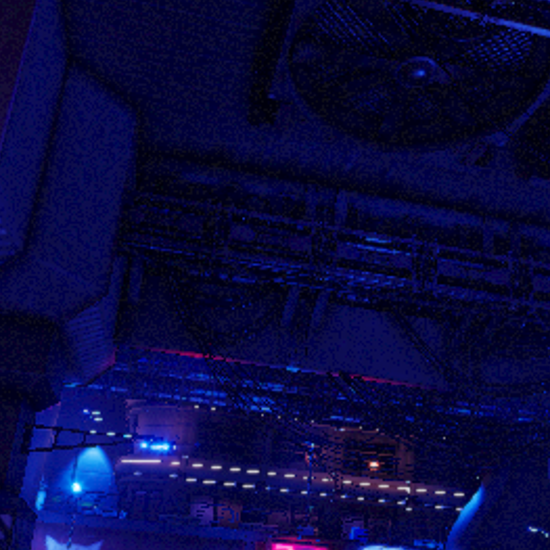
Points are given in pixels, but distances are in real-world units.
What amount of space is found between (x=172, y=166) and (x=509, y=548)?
30210mm

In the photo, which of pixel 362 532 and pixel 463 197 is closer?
pixel 463 197

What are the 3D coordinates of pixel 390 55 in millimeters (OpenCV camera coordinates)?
(2095, -3917, 12562)

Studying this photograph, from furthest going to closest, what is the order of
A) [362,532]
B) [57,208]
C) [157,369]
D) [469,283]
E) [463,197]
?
[362,532] > [157,369] > [463,197] > [469,283] > [57,208]

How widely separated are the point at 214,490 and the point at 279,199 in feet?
93.6

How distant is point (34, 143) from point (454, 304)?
10.4 m

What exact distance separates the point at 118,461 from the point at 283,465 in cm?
1087

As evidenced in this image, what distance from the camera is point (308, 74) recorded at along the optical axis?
13.3 meters

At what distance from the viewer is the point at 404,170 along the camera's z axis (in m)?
17.1

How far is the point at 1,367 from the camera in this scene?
43.5 feet

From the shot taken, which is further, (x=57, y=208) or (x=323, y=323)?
(x=323, y=323)

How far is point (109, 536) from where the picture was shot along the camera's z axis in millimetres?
34050

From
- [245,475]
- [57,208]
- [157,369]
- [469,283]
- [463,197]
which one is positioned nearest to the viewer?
[57,208]

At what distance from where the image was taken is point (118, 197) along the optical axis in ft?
48.8

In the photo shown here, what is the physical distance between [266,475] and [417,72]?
3383 cm

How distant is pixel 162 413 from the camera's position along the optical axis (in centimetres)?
4335

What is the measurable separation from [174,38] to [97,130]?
261 centimetres

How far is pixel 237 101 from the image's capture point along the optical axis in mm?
15288

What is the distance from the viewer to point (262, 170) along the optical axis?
17702 millimetres

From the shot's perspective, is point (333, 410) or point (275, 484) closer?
point (333, 410)

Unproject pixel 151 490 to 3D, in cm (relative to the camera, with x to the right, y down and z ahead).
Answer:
(-794, 1401, 4203)

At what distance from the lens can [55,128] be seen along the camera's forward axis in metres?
13.7

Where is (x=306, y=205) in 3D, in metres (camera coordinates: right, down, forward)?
(0.82, -1.71, 17.65)
